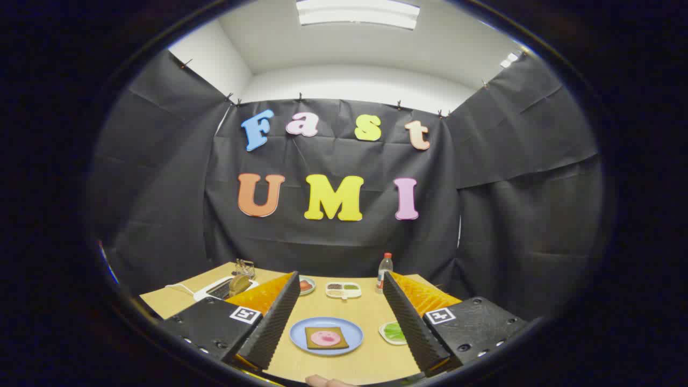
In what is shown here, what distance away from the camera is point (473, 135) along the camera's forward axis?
0.903 meters

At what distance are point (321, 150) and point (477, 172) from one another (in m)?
1.052

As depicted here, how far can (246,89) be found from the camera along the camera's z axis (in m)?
1.167

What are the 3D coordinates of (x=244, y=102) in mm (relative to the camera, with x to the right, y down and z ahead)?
(-951, -992, 1123)

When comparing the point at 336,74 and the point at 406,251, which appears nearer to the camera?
the point at 406,251

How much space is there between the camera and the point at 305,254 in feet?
3.169

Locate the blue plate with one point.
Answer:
[299, 334]

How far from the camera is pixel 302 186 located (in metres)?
1.050

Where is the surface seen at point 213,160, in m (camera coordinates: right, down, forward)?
(-0.953, -0.296, 0.910)

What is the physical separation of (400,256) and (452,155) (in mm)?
918

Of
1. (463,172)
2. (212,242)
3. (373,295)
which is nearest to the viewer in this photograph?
(373,295)

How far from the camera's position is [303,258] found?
95.9cm

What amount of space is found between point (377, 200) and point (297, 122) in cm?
83.7

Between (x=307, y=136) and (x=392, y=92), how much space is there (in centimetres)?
91.4

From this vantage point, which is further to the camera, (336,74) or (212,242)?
(336,74)

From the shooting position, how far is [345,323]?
0.390 metres

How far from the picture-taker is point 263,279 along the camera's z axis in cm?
70.9

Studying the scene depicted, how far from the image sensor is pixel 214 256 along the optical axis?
0.839m
